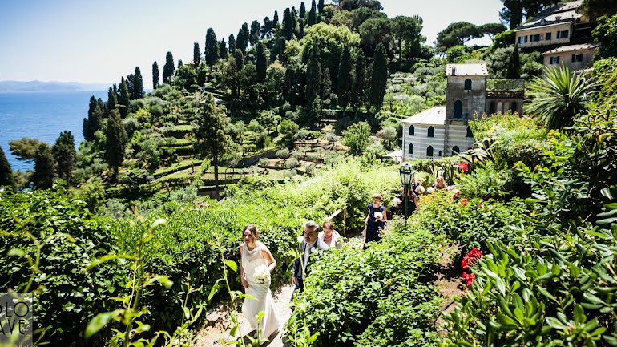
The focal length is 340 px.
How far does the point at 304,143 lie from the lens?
51.4m

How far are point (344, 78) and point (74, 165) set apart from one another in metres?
47.7

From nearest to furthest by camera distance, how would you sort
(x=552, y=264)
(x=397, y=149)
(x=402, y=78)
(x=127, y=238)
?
(x=552, y=264)
(x=127, y=238)
(x=397, y=149)
(x=402, y=78)

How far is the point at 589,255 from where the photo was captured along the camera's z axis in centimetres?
163

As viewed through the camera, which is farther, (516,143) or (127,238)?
(516,143)

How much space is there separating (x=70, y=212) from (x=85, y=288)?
3.23 ft

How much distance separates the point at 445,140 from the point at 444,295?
2696cm

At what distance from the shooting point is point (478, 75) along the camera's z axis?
90.0ft

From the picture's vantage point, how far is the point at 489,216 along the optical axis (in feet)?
15.9

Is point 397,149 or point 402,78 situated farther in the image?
point 402,78

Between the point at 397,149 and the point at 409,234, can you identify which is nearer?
the point at 409,234

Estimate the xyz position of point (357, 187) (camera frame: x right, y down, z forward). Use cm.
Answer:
(128, 37, 895)

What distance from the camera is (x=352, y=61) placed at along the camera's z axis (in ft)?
182

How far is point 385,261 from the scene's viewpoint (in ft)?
13.4

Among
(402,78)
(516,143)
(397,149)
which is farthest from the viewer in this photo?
(402,78)

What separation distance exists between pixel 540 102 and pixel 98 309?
9.21m

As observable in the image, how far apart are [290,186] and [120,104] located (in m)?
78.5

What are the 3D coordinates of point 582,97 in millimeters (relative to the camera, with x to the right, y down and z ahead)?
(5952, -1651, 7426)

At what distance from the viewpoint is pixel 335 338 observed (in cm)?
353

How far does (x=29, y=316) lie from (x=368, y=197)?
7.39 meters

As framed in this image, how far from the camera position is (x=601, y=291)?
1340 mm

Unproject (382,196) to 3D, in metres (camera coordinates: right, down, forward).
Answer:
(2.06, 0.64, 9.55)

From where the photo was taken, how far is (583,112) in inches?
250
